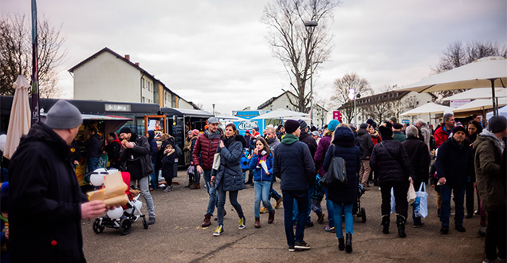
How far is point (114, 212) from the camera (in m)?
7.012
